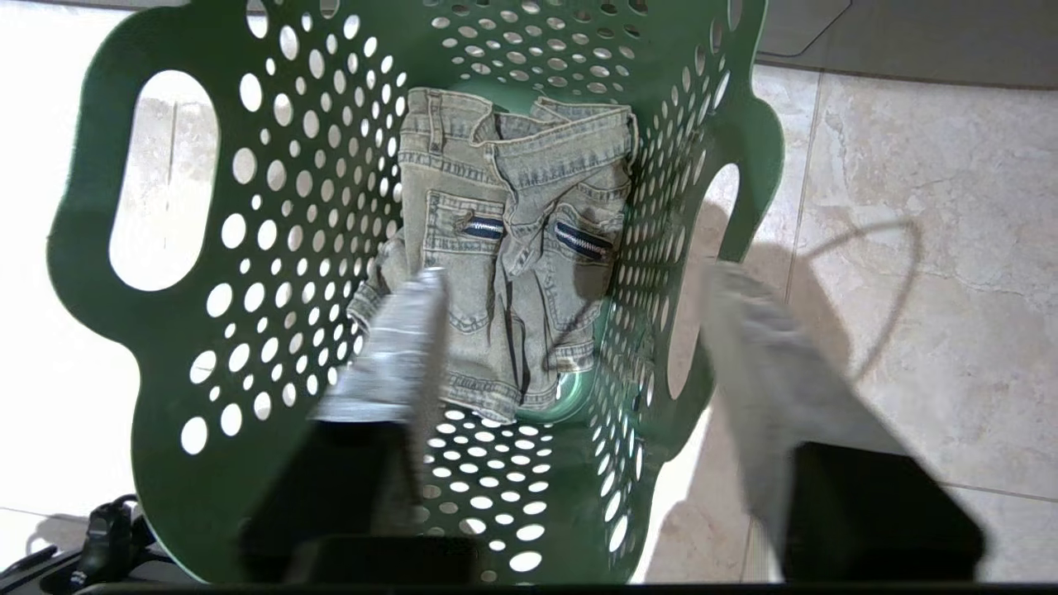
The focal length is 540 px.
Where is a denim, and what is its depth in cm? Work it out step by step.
Pixel: (512, 178)
Endpoints: (456, 404), (519, 115)
Size in the image = √((519 − 456)² + (404 − 115)²) = 296 px
True size ≈ 26.7 cm
Distance from the camera = focal length × true size / size in the image = 540 × 26.7 / 296 = 48.7 cm
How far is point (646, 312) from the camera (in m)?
0.340
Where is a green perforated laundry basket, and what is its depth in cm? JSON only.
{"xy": [541, 484], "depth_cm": 40.6}
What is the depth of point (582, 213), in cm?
49.6
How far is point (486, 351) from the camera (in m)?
0.499
